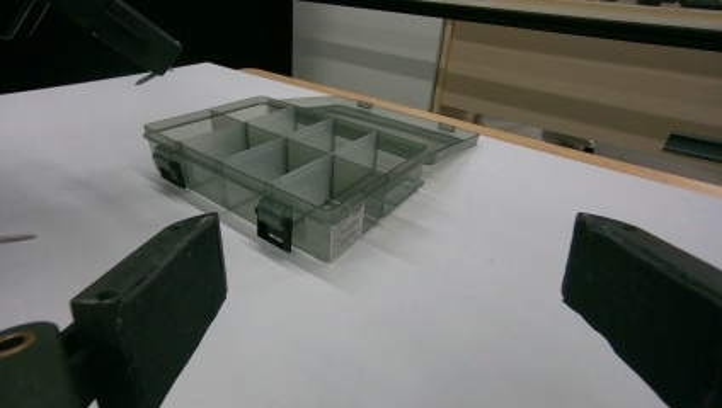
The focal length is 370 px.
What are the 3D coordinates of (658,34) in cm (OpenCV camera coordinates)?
(74.1, -42.3, 91.0)

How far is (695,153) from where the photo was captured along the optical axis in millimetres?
1105

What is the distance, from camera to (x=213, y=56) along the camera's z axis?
1185 mm

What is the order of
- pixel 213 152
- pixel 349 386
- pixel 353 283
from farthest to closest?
pixel 213 152, pixel 353 283, pixel 349 386

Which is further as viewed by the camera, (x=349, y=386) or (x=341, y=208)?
(x=341, y=208)

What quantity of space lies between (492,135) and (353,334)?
46.3cm

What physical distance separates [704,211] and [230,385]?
47.4 cm

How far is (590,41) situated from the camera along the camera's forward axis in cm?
111.8

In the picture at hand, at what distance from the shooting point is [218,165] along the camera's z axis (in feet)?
0.977

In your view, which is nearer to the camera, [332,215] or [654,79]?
[332,215]

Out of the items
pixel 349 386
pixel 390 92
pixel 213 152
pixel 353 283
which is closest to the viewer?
pixel 349 386

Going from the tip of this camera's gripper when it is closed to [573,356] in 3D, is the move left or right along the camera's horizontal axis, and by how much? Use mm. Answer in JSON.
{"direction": "right", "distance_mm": 119}

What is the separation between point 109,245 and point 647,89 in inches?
54.59

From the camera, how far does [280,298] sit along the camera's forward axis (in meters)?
0.244

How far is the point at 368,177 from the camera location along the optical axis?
0.314m

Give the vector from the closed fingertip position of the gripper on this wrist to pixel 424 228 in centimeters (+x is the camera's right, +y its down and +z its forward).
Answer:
(4.8, 1.2, 20.9)

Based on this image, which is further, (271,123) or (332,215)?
(271,123)

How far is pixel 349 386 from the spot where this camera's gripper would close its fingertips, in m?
0.122

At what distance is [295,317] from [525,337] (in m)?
0.144

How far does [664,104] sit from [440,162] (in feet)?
3.523

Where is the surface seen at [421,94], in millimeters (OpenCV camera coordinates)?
(250, -447, 1487)

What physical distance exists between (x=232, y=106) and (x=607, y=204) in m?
0.413

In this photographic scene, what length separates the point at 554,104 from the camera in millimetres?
1246

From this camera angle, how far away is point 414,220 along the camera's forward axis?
33.2 centimetres

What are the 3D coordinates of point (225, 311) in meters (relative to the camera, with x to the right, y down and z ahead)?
(-0.084, 0.067, 0.232)

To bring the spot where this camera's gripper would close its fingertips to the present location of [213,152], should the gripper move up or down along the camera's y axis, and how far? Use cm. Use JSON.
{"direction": "up", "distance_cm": 6.0}

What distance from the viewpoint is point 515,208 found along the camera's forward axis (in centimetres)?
36.2
